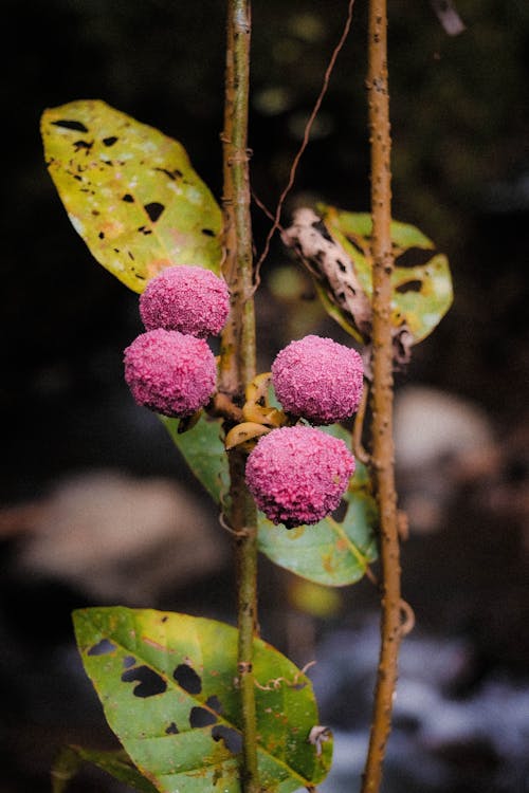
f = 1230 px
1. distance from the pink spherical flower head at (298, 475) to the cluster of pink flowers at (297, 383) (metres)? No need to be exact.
~0.02 m.
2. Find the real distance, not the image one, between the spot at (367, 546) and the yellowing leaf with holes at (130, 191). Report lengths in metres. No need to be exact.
~0.12 m.
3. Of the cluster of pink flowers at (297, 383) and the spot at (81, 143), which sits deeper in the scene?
The spot at (81, 143).
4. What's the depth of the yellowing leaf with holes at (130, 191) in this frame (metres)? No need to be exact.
~0.33 m.
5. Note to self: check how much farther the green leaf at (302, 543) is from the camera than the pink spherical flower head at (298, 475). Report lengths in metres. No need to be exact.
~0.08 m.
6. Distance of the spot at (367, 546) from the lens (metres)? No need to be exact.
~0.35 m.
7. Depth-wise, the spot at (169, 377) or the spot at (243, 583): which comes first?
The spot at (169, 377).
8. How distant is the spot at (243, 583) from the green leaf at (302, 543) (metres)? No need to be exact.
~0.04 m.
